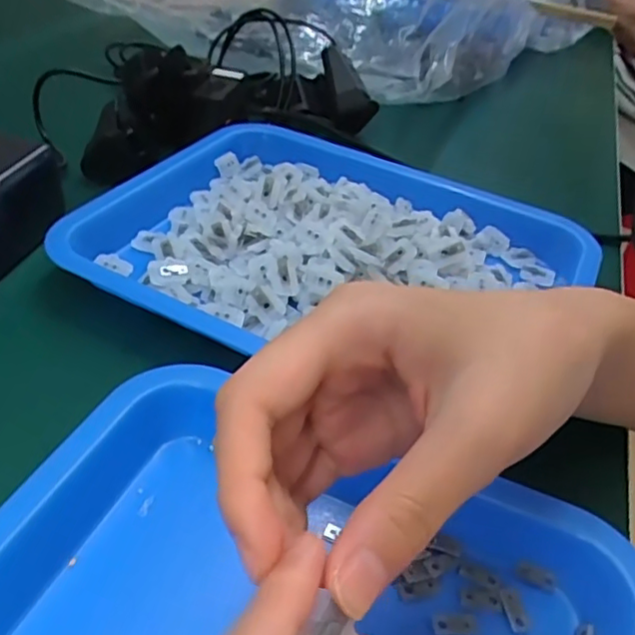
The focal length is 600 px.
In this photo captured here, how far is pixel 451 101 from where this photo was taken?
631mm

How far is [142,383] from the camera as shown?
10.27 inches

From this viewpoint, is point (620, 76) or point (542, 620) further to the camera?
point (620, 76)

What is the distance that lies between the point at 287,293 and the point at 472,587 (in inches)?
6.73

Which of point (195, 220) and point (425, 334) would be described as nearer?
point (425, 334)

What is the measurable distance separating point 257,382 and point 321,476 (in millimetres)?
56

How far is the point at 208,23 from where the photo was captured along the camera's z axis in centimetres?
69.4

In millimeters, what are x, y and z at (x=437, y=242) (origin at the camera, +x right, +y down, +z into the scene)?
(73, -46, 365)

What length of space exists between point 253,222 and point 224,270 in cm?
4.6

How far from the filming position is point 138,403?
25.5cm

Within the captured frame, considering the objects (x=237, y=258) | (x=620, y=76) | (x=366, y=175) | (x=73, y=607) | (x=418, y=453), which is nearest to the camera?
(x=418, y=453)

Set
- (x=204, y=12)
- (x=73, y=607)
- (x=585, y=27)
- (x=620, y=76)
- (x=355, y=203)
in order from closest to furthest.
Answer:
(x=73, y=607)
(x=355, y=203)
(x=204, y=12)
(x=585, y=27)
(x=620, y=76)

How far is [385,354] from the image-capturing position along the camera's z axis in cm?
16.1

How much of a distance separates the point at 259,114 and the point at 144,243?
0.20 m

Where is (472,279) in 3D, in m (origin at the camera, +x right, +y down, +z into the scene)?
(0.092, -0.023, 0.358)

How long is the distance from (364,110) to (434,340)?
0.41 metres

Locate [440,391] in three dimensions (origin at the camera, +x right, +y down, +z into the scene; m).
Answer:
(0.033, 0.020, 0.161)

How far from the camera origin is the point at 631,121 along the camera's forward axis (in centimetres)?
102.1

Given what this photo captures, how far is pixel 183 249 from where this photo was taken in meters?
0.36

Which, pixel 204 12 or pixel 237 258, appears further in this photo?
pixel 204 12

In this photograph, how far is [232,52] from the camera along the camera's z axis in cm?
68.9

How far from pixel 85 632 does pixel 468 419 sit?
15.5 centimetres

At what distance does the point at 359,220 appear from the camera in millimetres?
369
